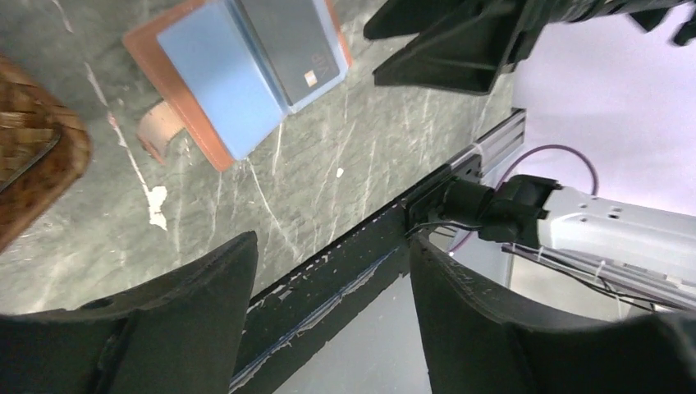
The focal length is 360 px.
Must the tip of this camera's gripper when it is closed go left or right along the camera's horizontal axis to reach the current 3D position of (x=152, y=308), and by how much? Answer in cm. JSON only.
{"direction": "left", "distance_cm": 3.4}

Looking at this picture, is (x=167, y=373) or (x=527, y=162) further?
(x=527, y=162)

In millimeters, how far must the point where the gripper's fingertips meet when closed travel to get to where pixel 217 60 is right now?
159

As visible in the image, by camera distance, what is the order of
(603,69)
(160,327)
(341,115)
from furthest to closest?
(603,69) > (341,115) > (160,327)

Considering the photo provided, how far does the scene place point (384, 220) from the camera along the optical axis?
1.463 feet

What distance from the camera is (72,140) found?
140mm

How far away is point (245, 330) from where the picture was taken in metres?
0.335

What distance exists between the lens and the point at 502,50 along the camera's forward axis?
0.714ft

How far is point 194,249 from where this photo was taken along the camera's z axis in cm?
27.5

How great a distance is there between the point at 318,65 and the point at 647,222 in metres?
0.358

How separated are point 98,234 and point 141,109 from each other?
3.35 inches

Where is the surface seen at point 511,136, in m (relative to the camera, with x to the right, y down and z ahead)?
(0.312, -0.119, 0.669)

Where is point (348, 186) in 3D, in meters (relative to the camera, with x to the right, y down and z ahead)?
(0.001, -0.014, 0.384)

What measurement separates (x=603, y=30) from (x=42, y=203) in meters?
0.705

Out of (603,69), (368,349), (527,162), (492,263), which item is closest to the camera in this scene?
(368,349)

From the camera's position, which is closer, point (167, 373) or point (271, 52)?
point (167, 373)

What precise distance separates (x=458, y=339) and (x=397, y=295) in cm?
45.2

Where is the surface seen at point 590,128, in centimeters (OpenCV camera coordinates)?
(42.7, -12.4, 61.5)

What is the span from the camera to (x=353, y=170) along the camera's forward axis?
1.252ft

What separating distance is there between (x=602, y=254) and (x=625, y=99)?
1.083 ft

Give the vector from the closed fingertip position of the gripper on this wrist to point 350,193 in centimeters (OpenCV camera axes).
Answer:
(0.9, -2.4, 23.9)

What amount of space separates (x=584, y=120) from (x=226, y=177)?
625 millimetres

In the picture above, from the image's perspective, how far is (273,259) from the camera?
0.337 m

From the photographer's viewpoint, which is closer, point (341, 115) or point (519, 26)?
point (519, 26)

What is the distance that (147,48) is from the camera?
20.7cm

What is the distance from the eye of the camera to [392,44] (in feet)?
1.223

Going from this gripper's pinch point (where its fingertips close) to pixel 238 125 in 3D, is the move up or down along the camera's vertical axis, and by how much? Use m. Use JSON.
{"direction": "up", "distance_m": 0.070}
